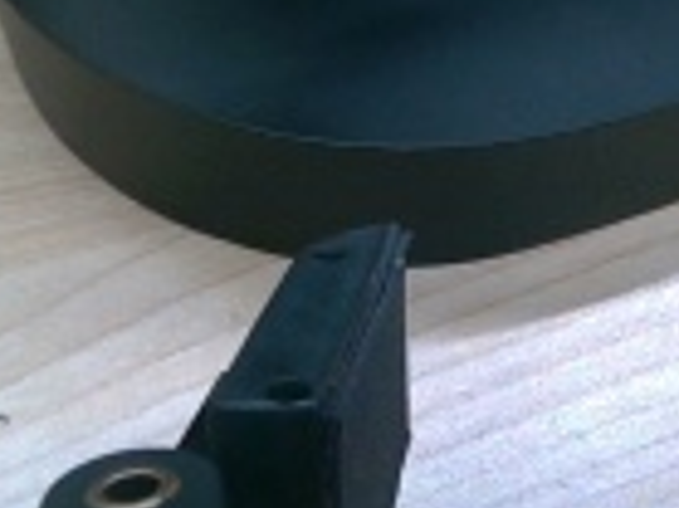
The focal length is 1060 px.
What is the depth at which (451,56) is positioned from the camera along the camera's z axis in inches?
8.10

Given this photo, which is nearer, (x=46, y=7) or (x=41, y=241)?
(x=41, y=241)

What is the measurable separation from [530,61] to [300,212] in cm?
6.4

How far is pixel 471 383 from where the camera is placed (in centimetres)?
16.4

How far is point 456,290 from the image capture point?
174mm

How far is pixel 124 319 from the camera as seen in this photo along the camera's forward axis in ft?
0.57

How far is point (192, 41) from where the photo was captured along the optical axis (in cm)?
21.0

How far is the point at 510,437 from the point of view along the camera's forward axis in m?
0.16

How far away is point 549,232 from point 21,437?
0.285 ft

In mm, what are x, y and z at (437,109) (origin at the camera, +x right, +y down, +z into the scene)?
(19, -27, 198)

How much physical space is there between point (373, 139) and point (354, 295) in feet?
0.35

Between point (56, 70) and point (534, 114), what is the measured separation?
8.3 cm

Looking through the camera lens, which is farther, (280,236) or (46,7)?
(46,7)

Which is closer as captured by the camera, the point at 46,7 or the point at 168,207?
the point at 168,207

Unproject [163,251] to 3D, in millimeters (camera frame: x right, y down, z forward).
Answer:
(-28, 0, 182)

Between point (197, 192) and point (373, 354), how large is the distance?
0.09m

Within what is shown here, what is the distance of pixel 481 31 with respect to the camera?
210 millimetres

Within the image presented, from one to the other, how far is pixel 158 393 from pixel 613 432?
6.9 cm

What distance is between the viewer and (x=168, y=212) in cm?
18.4

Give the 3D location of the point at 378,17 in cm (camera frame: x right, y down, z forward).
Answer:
(0.8, -4.7, 21.3)

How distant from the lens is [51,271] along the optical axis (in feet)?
0.59
